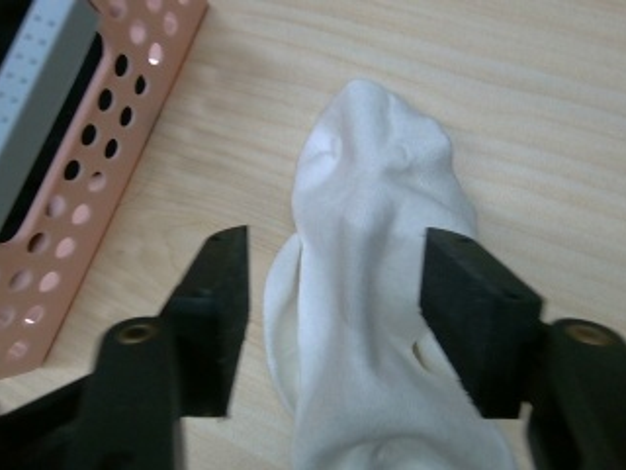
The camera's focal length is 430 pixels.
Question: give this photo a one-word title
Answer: gripping

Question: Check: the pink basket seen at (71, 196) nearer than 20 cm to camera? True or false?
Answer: true

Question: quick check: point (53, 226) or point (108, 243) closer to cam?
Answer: point (53, 226)

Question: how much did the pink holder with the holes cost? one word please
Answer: unknown

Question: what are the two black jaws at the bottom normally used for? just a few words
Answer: gripping and picking things up

